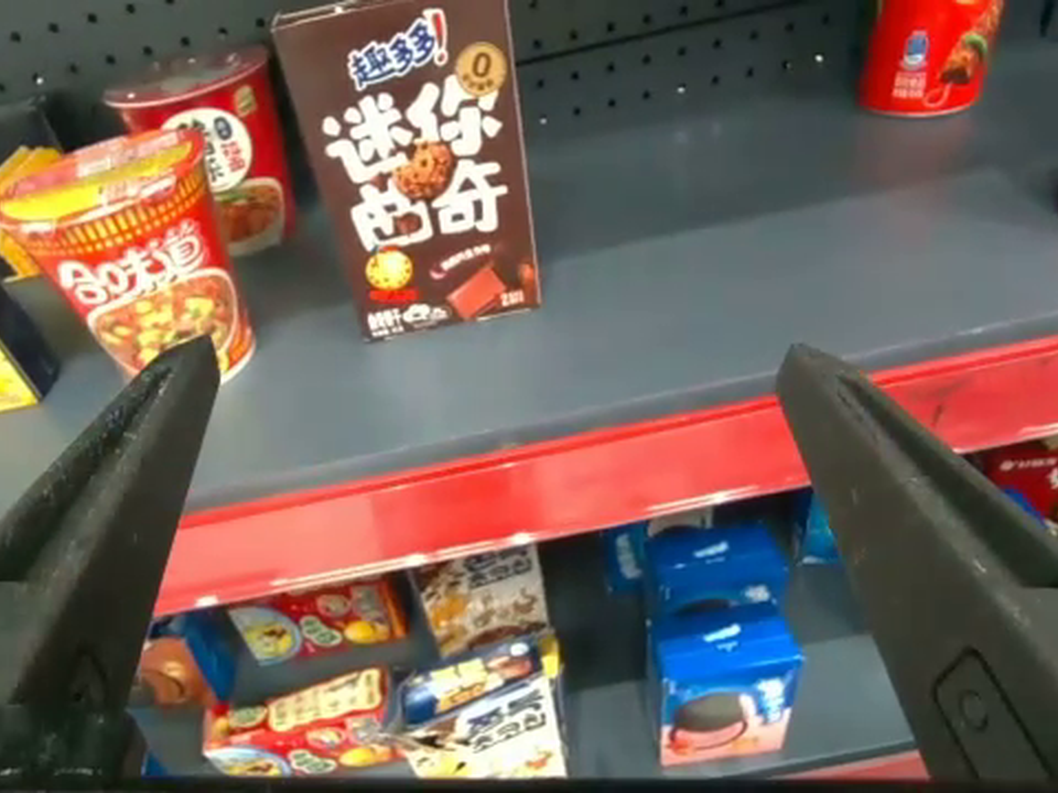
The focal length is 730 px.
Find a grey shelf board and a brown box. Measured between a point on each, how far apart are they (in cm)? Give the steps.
Grey shelf board: at (761, 223), depth ≈ 38.5 cm
Brown box: at (400, 64), depth ≈ 27.7 cm
Gap across the image ≈ 18.8 cm
Depth gap = 38.5 - 27.7 = 10.8 cm
Total distance = √(gap across the image² + depth gap²) = √(18.8² + 10.8²) = 21.7 cm
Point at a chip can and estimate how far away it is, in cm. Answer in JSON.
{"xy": [111, 219], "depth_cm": 28.2}
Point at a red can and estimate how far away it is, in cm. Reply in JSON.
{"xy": [933, 34], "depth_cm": 41.2}
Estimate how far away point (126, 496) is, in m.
0.088
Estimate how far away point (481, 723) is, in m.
0.517
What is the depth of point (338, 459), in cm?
29.8
